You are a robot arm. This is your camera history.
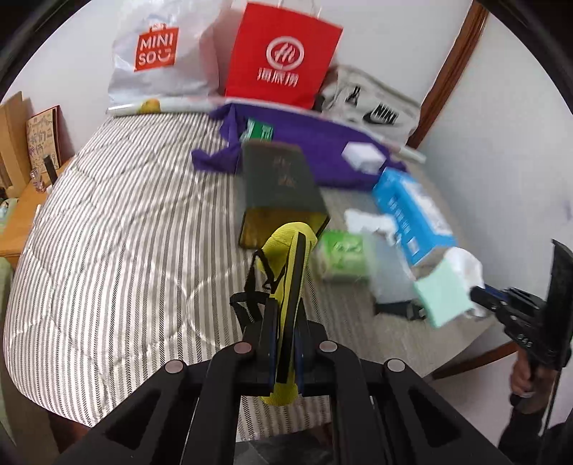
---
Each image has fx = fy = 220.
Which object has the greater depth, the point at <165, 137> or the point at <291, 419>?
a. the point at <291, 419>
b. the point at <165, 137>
b
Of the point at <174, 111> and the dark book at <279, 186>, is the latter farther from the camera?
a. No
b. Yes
a
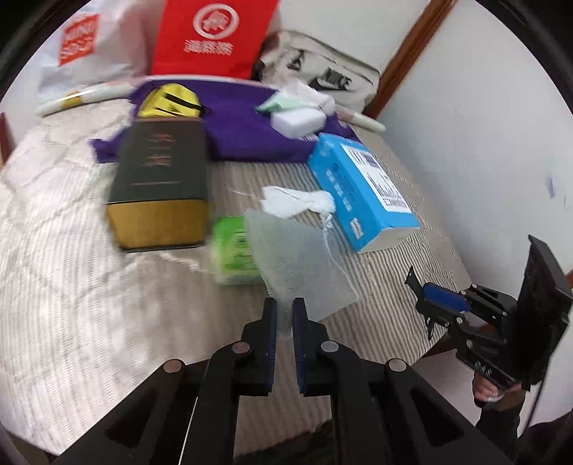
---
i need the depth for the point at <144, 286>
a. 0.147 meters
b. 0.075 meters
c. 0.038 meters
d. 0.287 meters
a
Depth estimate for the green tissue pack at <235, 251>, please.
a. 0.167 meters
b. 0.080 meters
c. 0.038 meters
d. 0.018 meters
a
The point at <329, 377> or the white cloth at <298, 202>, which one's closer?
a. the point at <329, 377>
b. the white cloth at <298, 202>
a
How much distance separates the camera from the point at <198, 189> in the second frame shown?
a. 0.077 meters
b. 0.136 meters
b
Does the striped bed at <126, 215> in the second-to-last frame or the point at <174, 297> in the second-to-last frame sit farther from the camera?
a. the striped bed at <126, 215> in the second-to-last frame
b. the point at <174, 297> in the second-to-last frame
a
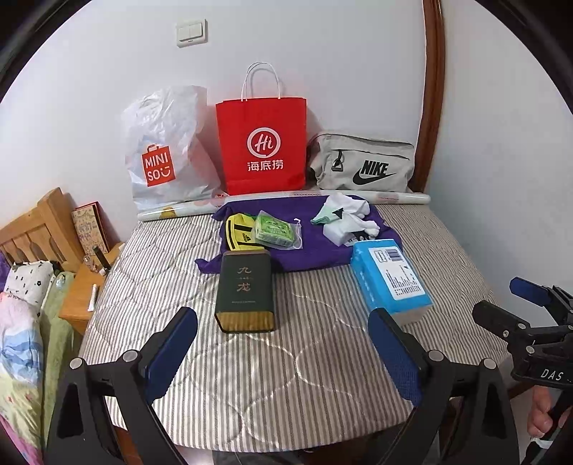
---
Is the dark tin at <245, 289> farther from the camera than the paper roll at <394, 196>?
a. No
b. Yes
a
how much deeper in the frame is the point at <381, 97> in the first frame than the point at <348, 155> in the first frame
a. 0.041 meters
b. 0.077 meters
b
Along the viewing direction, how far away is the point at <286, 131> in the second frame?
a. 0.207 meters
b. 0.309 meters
b
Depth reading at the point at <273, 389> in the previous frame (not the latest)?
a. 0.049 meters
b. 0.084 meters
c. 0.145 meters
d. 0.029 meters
c
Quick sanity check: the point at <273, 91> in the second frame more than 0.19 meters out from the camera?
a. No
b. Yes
b
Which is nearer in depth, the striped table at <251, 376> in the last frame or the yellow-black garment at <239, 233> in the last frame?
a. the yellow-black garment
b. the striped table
b
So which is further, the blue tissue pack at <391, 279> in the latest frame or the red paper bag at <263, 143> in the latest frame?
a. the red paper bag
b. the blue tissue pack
a
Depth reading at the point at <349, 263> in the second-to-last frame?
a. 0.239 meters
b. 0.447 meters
a
